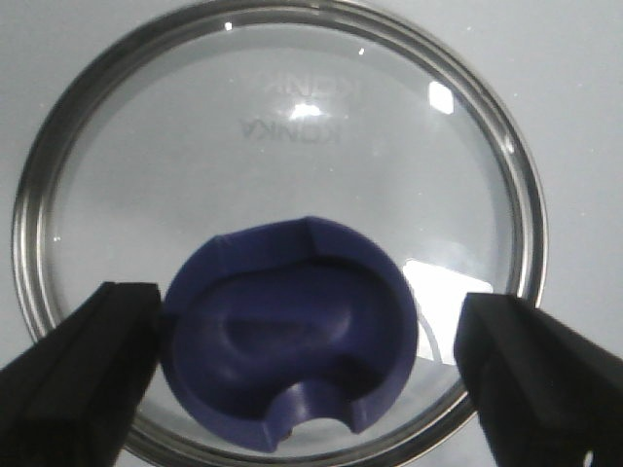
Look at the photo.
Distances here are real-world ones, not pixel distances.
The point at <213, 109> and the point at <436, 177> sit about 7.9 centimeters from each other.
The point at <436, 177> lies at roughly 16.6 centimeters from the camera.
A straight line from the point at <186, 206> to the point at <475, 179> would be 10.1 centimeters long.
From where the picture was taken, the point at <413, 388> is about 18.2 centimeters away.
